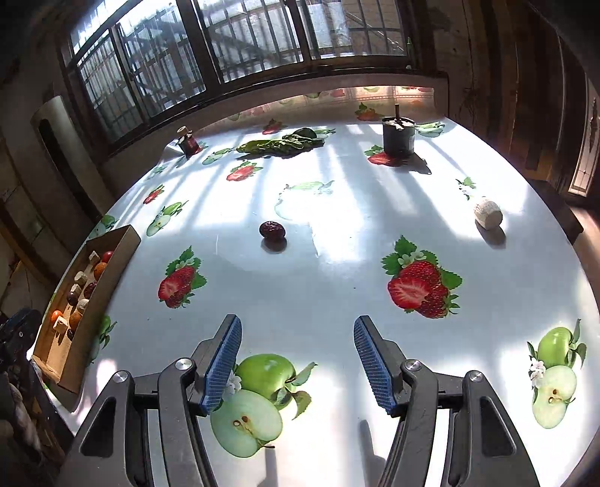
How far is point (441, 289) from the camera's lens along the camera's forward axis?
0.174 meters

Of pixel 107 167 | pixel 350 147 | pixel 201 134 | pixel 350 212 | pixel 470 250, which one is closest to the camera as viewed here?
pixel 470 250

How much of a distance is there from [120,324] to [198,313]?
135 millimetres

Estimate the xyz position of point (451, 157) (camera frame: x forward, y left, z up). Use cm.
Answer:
(30.8, -27.3, 17.8)

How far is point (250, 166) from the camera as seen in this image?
1.399 feet

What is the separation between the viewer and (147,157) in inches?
54.59

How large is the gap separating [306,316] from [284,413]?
83 millimetres

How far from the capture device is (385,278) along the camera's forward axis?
7.77 inches

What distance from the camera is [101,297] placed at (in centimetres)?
25.0

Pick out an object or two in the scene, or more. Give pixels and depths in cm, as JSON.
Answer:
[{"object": "beige chunk", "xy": [488, 214], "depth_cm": 18.4}, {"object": "table", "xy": [338, 262], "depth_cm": 22.3}, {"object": "loose dark date", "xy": [272, 229], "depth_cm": 25.2}, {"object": "dark cup", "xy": [398, 136], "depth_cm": 31.4}, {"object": "small dark jar", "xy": [188, 141], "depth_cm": 61.3}]

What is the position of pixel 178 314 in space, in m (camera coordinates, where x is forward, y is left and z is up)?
(0.223, 0.129, -0.061)

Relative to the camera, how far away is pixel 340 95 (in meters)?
0.508

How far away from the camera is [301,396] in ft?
0.486

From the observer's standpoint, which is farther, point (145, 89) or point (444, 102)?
point (145, 89)

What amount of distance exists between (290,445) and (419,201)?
292mm

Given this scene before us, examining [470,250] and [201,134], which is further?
[201,134]

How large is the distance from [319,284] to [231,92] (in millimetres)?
1372

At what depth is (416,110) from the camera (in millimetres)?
463
